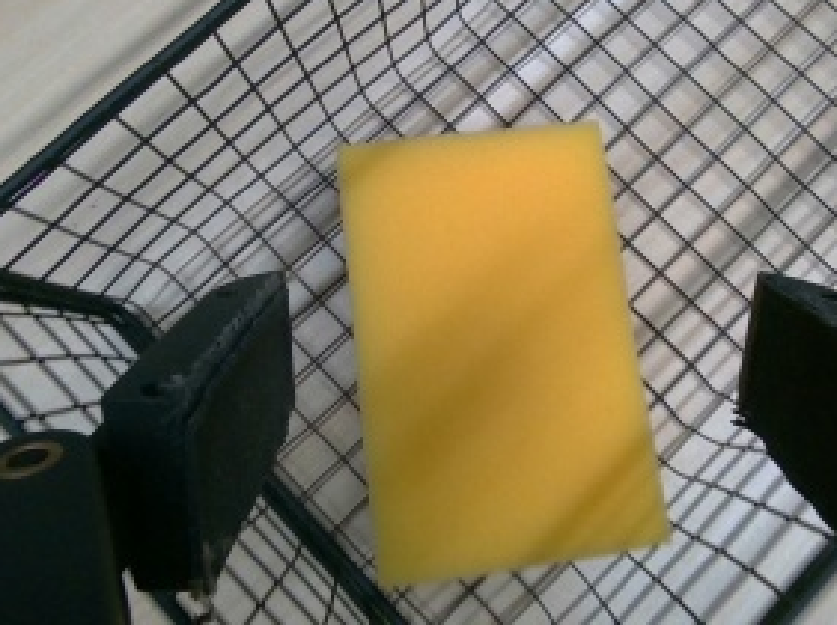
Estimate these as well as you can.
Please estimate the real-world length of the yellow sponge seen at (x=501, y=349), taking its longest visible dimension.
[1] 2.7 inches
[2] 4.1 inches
[2] 4.1 inches
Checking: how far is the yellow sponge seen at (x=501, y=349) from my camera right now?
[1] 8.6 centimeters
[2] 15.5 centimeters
[2] 15.5 centimeters
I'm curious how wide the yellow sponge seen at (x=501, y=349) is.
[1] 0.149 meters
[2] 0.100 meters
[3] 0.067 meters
[3] 0.067 meters
